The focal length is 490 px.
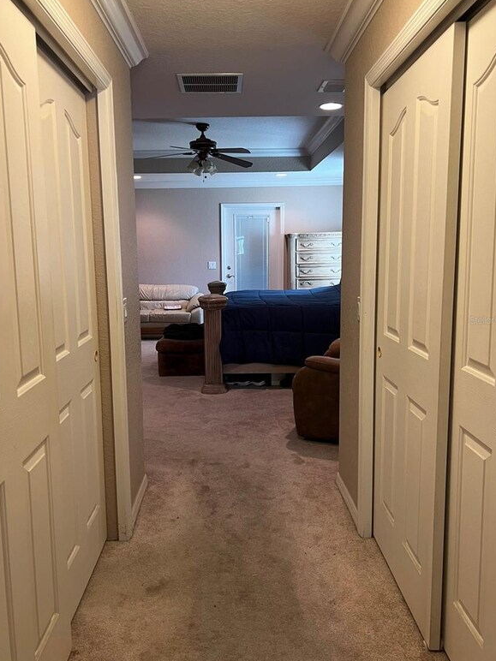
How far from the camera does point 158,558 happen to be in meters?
2.16

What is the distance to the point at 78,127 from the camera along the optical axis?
6.18 feet

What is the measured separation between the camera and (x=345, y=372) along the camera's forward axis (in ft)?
8.55

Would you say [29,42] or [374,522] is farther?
[374,522]

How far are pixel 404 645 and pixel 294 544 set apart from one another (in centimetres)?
68

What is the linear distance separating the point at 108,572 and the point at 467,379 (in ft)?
5.37

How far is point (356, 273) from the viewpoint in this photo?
2348 mm

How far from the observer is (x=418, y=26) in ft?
4.95

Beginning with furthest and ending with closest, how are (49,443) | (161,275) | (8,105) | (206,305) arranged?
(161,275), (206,305), (49,443), (8,105)

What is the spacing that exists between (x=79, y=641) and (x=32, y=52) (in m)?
1.87

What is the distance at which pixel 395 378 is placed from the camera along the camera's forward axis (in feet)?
6.44

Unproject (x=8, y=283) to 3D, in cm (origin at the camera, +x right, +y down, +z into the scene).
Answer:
(-58, -11, 117)

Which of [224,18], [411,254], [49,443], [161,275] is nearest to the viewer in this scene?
[49,443]

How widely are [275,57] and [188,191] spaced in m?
5.48

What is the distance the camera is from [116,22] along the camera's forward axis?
205cm

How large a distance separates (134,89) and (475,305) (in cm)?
262

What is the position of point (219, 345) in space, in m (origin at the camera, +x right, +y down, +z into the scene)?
(-0.27, 0.14, 4.70)

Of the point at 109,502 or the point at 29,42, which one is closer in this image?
the point at 29,42

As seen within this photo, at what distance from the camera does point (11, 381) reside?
118 cm

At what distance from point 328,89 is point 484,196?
7.37ft

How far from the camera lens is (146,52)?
247cm

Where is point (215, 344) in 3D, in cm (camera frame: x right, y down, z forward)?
(-31, 14, 469)
